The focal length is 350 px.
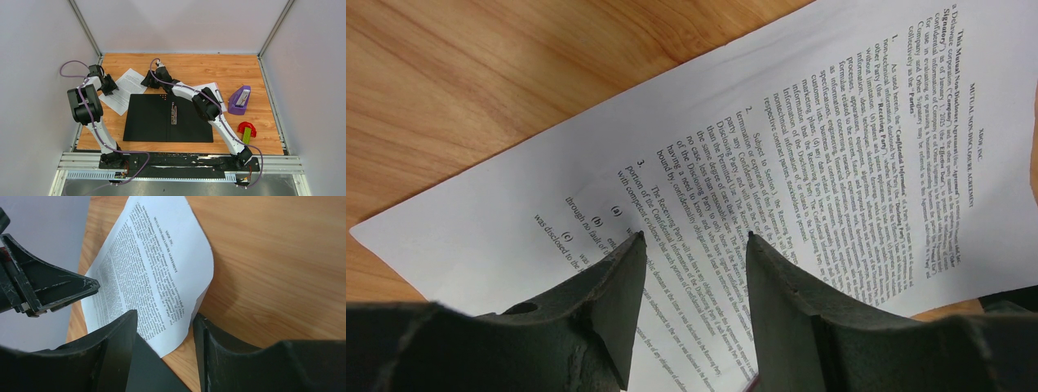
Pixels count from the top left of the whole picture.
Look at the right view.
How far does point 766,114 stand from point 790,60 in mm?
22

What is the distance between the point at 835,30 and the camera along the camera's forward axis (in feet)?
0.453

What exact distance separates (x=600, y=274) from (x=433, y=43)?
0.279 ft

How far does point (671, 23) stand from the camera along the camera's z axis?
0.395 feet

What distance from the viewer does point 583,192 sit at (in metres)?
0.136

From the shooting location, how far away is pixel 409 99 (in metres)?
0.108

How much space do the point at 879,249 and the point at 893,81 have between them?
0.308 ft

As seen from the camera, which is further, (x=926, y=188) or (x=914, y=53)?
(x=926, y=188)

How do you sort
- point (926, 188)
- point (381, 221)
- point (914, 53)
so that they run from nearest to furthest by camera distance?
point (381, 221), point (914, 53), point (926, 188)

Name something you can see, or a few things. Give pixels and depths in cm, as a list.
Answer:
- white sheet (803,147): 15.6 cm

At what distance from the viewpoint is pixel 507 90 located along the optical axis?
4.51 inches

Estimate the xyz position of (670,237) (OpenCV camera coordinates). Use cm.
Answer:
(-1.2, 1.7, 15.6)

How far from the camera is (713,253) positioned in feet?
0.546

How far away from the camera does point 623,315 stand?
0.102 metres

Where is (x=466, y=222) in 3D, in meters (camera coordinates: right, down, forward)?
(-0.085, 0.008, 0.128)

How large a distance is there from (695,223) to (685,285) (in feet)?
0.107

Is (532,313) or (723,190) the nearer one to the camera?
(532,313)

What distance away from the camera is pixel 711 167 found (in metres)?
0.147
